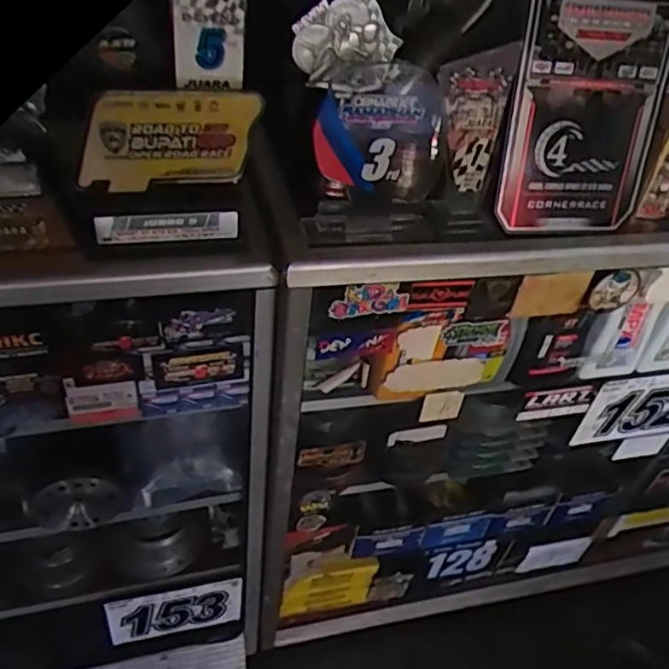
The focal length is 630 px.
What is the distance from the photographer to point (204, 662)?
50.33 inches

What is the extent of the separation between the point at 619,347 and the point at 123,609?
0.928 m

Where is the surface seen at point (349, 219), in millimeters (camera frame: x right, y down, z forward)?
(17, -133, 734)

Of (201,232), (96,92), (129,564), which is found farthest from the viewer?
(129,564)

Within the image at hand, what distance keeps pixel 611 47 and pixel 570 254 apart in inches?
9.06

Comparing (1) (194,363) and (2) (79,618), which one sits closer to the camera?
(1) (194,363)

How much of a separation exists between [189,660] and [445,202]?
1046mm

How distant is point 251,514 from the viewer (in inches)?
39.92

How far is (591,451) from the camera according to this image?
3.605 feet

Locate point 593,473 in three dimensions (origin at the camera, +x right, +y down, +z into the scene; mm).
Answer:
(475, 254, 1164)

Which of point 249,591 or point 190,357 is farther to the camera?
point 249,591

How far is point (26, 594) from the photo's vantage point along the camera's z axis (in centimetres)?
105.1

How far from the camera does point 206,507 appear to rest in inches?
41.17

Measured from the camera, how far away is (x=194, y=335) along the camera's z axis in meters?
0.742

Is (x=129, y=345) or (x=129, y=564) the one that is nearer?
(x=129, y=345)

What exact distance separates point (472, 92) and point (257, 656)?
1.180 metres

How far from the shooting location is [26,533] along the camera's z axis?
3.081 feet

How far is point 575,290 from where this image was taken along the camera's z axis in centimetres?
79.6

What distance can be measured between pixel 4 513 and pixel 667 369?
1.029 m

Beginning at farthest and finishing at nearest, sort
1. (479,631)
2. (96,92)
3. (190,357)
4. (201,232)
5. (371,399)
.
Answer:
(479,631), (371,399), (190,357), (201,232), (96,92)

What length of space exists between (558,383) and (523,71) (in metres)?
0.460

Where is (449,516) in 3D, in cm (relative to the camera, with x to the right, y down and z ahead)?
(20.7, 32.9, 114.6)

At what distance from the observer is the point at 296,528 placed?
103.7 centimetres
